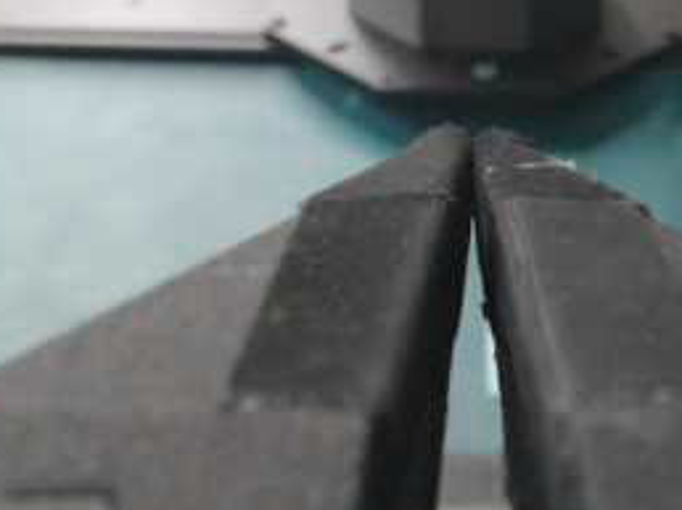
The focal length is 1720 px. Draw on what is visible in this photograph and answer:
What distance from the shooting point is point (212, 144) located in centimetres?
59.1

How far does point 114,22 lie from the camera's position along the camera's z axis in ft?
2.148

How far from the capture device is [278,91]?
24.41 inches

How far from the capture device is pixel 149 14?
0.660m

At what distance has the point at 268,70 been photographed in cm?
63.2

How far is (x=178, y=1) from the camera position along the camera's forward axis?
26.33 inches

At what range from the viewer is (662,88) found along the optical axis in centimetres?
60.7
